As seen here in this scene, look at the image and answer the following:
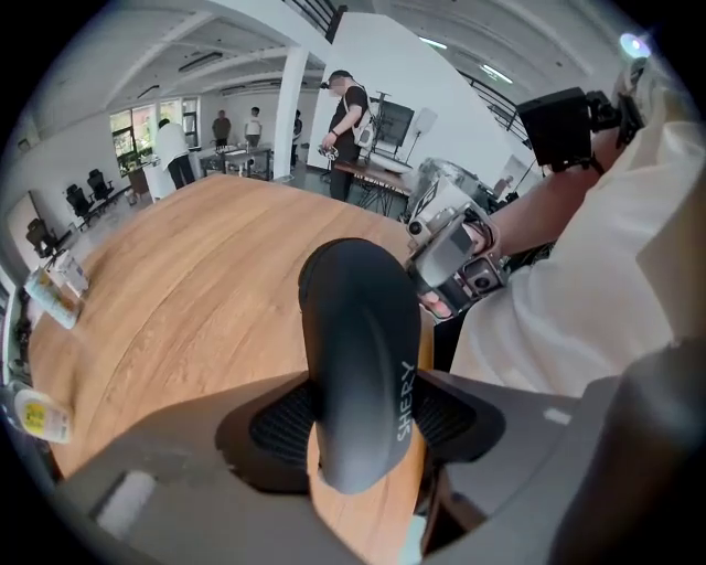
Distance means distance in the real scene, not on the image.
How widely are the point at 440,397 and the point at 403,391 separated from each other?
0.061ft

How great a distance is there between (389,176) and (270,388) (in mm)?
1523

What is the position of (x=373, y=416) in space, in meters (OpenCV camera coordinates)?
(0.007, 0.061, 0.067)

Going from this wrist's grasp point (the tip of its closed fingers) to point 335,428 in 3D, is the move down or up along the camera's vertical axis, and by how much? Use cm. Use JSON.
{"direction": "down", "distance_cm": 1.8}

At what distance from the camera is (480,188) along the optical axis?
1.51 meters

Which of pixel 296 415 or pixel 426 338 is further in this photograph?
pixel 426 338

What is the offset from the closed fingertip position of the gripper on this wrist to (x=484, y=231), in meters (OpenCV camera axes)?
(0.138, -0.119, 0.052)

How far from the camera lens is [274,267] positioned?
0.966 ft

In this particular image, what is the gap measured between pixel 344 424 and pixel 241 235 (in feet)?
1.35

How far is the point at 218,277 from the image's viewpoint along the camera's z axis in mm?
247

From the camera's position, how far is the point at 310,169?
10.015 feet

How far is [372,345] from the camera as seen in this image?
2.80 inches

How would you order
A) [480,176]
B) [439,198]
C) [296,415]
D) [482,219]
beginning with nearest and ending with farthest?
1. [296,415]
2. [482,219]
3. [439,198]
4. [480,176]

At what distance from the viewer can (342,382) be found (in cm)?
7.0

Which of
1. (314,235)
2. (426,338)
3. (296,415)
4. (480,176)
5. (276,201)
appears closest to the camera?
(296,415)

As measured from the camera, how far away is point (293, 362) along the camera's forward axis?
0.20 m

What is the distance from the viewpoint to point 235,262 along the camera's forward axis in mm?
278

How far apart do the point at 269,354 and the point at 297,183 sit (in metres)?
3.06

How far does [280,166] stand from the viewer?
2.43m

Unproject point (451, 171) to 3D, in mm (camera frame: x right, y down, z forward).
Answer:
(1077, -1349, 1567)

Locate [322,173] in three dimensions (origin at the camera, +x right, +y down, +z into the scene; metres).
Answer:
(-0.749, -2.352, 3.024)

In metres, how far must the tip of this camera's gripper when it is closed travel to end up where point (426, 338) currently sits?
0.22

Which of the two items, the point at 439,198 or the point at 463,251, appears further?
the point at 439,198

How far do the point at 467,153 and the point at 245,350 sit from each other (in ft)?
12.59

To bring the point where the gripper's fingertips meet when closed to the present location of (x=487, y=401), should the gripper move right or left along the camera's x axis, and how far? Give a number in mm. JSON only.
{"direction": "right", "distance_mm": 39}

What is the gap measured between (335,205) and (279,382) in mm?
555

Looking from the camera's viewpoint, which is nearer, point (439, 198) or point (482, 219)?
point (482, 219)
